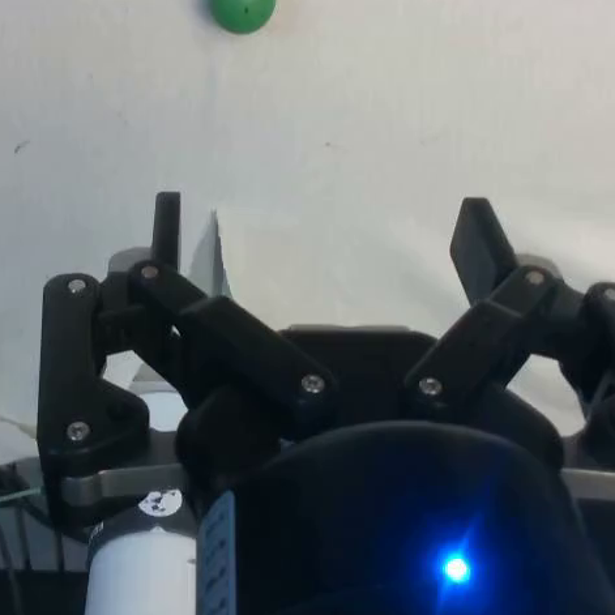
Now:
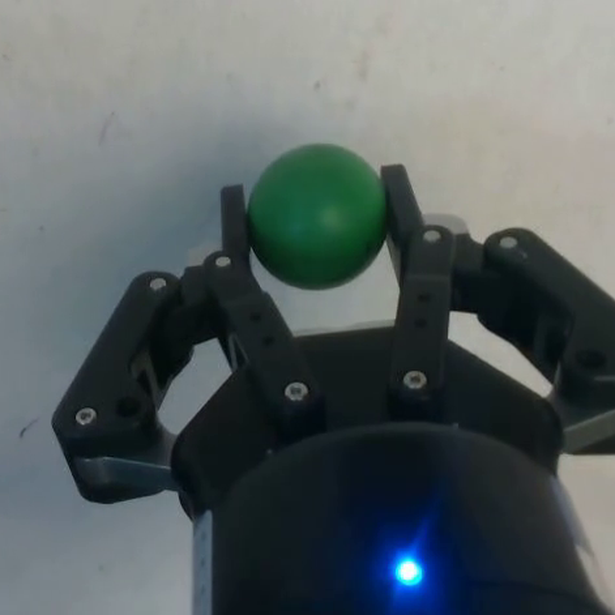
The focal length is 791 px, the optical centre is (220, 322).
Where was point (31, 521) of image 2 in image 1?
[7, 229]
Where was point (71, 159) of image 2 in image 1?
out of view
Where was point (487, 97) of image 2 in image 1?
out of view
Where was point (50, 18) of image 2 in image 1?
out of view
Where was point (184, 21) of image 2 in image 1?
out of view
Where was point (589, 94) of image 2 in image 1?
out of view
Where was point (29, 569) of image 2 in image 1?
out of view
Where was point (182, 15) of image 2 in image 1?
out of view
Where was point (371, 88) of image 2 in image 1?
out of view
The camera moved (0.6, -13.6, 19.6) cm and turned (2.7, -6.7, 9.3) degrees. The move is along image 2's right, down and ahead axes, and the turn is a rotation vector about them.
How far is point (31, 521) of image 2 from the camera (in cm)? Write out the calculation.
Same point in image 1: (7, 229)
Lens distortion: small
Without the rotation = (7, 229) rotated by (-2.7, 6.7, -9.3) degrees = (95, 296)
Shift in y = 296 - 521 = -225 px
Pixels from centre = 296 - 322 = -26 px
Depth = (focal length * move down - pixels from centre * move ahead) / shift = (791 * (-13.6) - (-26) * 19.6) / (-225) = (-10757.6 - (-509.6)) / (-225) = -10248 / (-225) = 45.5 cm
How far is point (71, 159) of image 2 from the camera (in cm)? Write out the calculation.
Same point in image 1: out of view, so can't triangulate
Estimated depth ~ 31.4 cm
